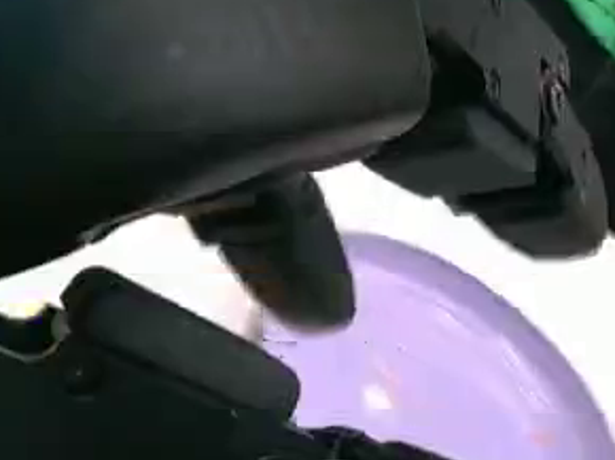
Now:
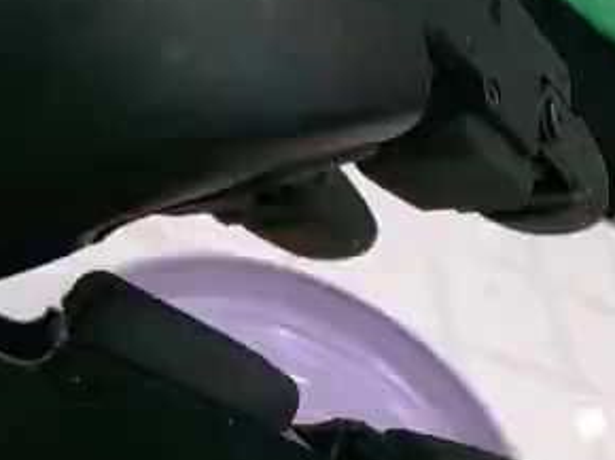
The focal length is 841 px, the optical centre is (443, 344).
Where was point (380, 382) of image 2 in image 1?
[492, 351]
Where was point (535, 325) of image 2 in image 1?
[611, 340]
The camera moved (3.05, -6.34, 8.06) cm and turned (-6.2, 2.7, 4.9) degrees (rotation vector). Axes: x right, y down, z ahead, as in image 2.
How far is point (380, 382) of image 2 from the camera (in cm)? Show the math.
Match in image 1: (492, 351)
Lens distortion: small
Without the rotation = (492, 351) rotated by (6.2, -2.7, -4.9) degrees = (449, 257)
Shift in y = 257 − 382 = -125 px
Pixels from centre = 257 − 344 = -87 px
Depth = (focal length × move down − pixels from centre × move ahead) / shift = (841 × (-6.34) − (-87) × 8.06) / (-125) = (-5331.94 − (-701.22)) / (-125) = -4630.72 / (-125) = 37.0 cm
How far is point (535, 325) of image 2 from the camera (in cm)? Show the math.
Match in image 1: (611, 340)
Lens distortion: small
Without the rotation = (611, 340) rotated by (6.2, -2.7, -4.9) degrees = (566, 236)
Shift in y = 236 − 325 = -89 px
Pixels from centre = 236 − 344 = -108 px
Depth = (focal length × move down − pixels from centre × move ahead) / shift = (841 × (-6.34) − (-108) × 8.06) / (-89) = (-5331.94 − (-870.48)) / (-89) = -4461.46 / (-89) = 50.1 cm
